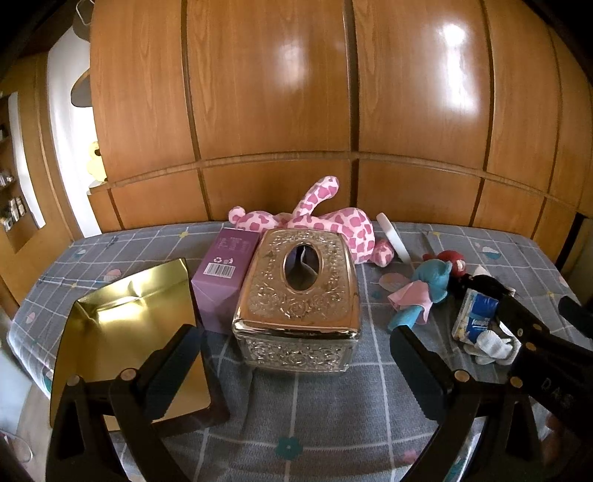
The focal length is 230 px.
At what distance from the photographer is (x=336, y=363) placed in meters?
0.213

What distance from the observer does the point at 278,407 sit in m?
0.214

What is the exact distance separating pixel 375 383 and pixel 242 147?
53.1 cm

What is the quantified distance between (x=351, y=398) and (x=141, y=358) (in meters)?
0.293

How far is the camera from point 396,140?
44.0 cm

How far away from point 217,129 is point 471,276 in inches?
23.87

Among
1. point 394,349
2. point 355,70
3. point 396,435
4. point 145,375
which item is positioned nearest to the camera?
point 145,375

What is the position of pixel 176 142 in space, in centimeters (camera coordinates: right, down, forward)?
(-30.3, -29.9, 47.5)

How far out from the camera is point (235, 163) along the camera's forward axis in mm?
509

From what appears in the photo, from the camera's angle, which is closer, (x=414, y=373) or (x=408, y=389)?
(x=414, y=373)

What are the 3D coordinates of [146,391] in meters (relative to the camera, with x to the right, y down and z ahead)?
(-0.051, 0.046, 0.056)

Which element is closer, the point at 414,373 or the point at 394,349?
the point at 414,373

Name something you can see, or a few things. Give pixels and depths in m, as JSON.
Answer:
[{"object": "gold foil bag", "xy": [129, 333], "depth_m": 0.290}, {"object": "purple carton", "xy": [224, 274], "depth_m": 0.251}, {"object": "ornate metal tissue box", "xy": [300, 293], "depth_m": 0.214}]

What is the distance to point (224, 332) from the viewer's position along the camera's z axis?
29.1 centimetres

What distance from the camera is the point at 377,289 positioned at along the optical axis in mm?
358

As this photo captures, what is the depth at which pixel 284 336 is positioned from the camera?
18.8 cm

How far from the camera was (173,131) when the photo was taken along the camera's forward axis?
1.493ft

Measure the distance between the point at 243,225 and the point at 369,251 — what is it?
0.202 meters
